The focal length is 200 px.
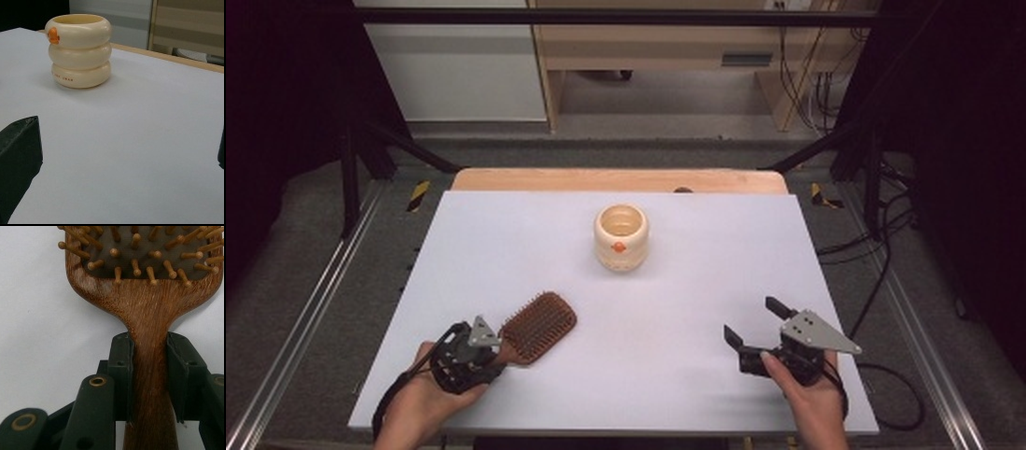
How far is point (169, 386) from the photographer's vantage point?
0.084 m

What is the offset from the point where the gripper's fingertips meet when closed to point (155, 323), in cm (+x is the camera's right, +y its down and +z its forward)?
(0.0, -1.4, -2.5)

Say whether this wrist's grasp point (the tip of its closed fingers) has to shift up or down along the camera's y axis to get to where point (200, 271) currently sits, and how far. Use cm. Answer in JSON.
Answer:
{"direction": "up", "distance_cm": 3.7}

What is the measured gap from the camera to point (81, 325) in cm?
12.1

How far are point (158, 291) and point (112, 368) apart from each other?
0.040m

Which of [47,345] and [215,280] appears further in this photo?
[47,345]

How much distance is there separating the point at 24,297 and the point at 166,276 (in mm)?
89

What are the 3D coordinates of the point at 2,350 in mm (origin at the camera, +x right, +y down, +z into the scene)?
(-66, 8, 128)

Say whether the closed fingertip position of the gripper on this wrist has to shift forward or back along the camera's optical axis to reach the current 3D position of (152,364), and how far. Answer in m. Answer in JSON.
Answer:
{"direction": "back", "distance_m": 0.027}

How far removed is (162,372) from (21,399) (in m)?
0.085

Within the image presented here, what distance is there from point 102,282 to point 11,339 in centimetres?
7.2

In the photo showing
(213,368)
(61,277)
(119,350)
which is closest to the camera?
(119,350)

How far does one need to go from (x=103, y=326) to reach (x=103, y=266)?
0.039 m

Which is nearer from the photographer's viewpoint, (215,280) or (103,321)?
(215,280)

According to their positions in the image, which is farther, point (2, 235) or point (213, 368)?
point (2, 235)

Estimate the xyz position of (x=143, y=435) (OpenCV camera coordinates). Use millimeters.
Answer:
(13, 40, 81)

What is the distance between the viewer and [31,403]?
12.0 centimetres

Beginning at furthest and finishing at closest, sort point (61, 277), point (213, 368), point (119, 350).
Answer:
1. point (61, 277)
2. point (213, 368)
3. point (119, 350)

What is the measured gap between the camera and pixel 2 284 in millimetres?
135

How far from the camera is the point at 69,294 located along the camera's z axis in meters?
0.125

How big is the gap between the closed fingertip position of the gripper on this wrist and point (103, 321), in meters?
0.030

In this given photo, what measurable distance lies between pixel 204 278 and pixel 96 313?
61mm

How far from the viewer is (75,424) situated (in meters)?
0.053

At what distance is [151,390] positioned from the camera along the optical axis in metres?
0.084

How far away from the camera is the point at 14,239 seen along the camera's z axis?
13.8 centimetres

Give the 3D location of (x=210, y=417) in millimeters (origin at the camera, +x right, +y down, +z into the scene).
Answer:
(33, 27, 65)

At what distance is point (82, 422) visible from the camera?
0.174 feet
